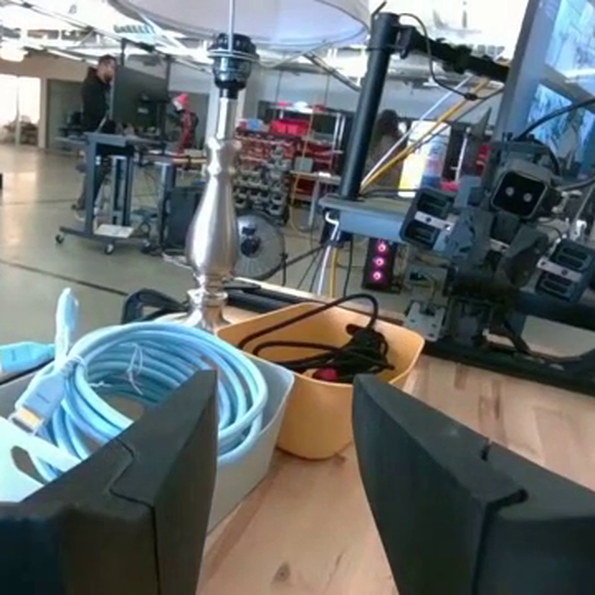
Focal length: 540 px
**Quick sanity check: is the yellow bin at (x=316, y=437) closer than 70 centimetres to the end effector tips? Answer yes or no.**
yes

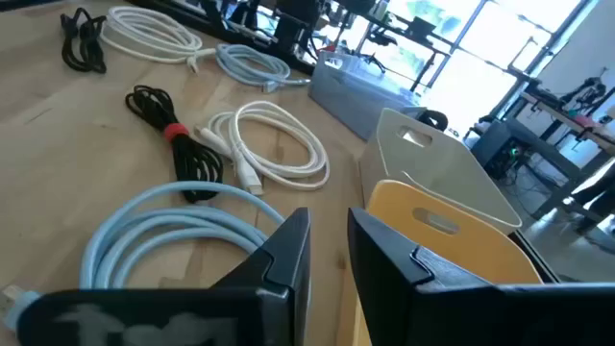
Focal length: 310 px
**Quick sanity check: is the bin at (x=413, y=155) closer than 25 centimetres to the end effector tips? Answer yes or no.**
no

